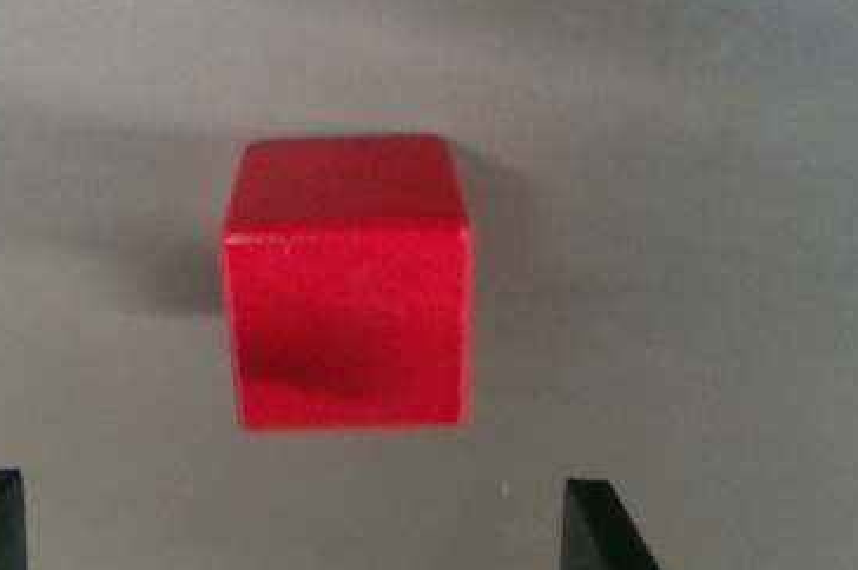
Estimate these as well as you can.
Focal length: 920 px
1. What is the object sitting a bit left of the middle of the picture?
A red block
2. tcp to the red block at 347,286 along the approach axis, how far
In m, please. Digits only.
0.023
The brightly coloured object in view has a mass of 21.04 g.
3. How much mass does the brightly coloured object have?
21.04 g
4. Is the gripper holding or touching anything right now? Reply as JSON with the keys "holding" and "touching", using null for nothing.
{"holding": null, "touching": null}
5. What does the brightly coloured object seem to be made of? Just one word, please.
Wood
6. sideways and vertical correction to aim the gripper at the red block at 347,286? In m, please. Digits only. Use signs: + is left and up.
-0.010, 0.041
